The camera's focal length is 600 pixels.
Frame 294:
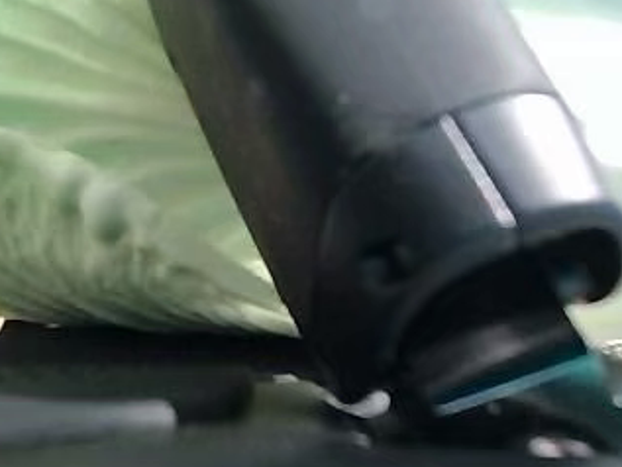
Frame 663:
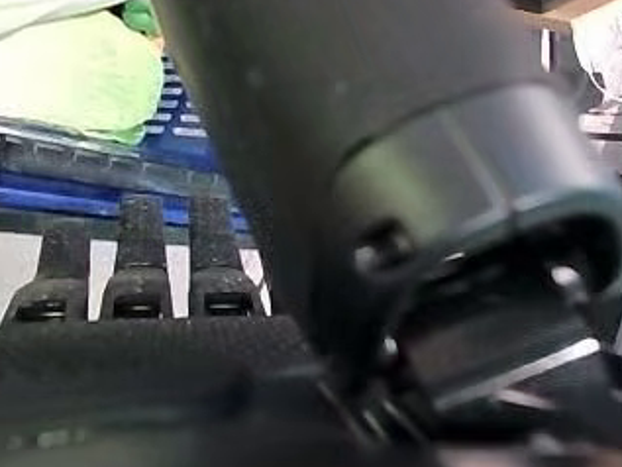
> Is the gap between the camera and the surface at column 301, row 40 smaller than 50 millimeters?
No
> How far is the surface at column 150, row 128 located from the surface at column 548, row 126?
A string stretched from the surface at column 150, row 128 to the surface at column 548, row 126 would measure 513 millimeters.
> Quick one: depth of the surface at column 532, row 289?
Along the camera's viewing axis, the surface at column 532, row 289 is 65 millimeters out.
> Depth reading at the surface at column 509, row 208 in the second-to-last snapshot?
The distance between the lens and the surface at column 509, row 208 in the second-to-last snapshot is 57 millimeters.
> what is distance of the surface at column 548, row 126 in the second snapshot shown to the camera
The distance between the lens and the surface at column 548, row 126 in the second snapshot shown is 61 millimeters.
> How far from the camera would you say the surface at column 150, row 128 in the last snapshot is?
From the lens, the surface at column 150, row 128 in the last snapshot is about 536 millimeters away.
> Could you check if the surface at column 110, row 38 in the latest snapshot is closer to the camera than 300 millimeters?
No
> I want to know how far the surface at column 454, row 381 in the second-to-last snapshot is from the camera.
The depth of the surface at column 454, row 381 in the second-to-last snapshot is 67 millimeters.
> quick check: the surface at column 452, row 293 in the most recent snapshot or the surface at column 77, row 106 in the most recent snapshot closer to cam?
Of the surface at column 452, row 293 in the most recent snapshot and the surface at column 77, row 106 in the most recent snapshot, nearest the camera position is the surface at column 452, row 293 in the most recent snapshot.
